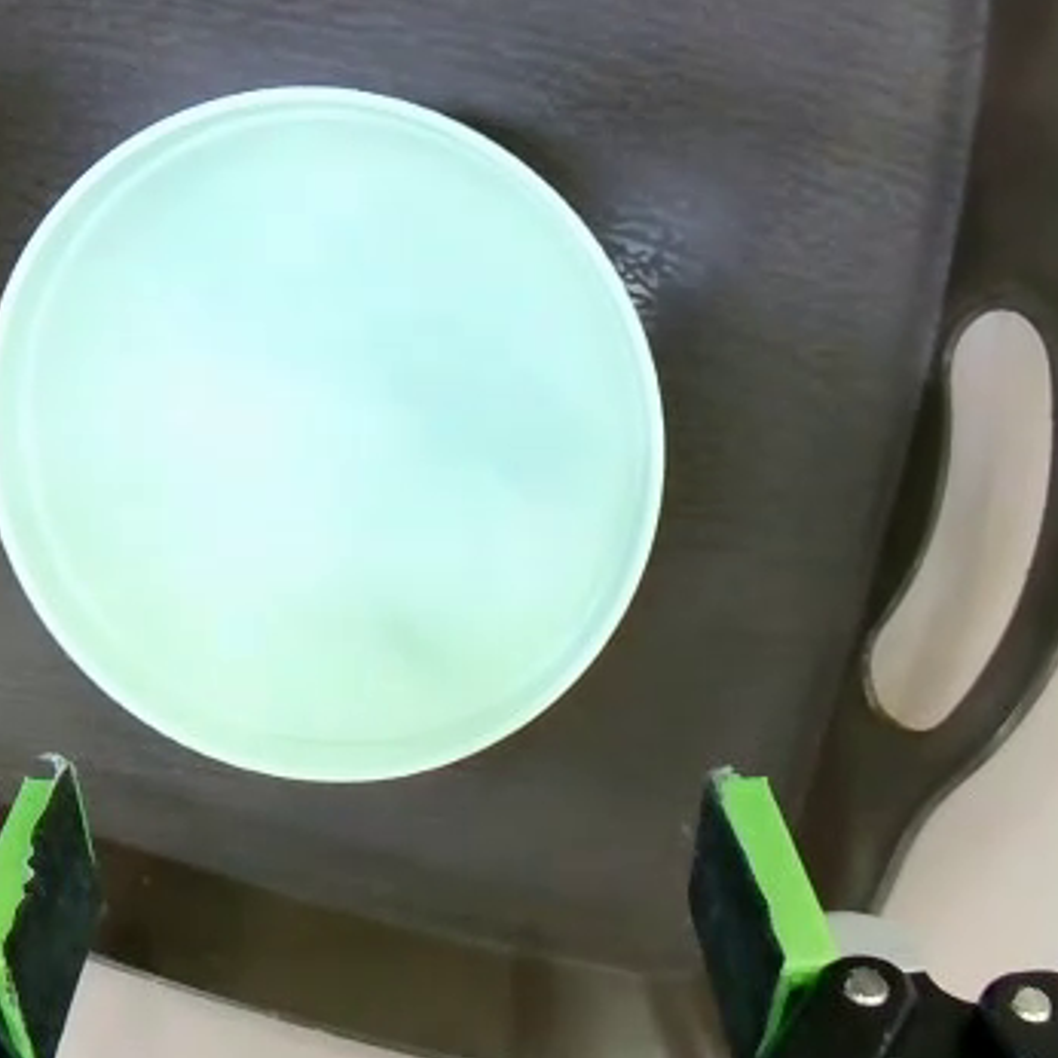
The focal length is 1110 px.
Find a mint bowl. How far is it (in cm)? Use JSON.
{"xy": [319, 429], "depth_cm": 21.6}
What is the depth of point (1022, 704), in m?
0.180
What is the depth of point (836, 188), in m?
0.198
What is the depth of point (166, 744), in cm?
25.7
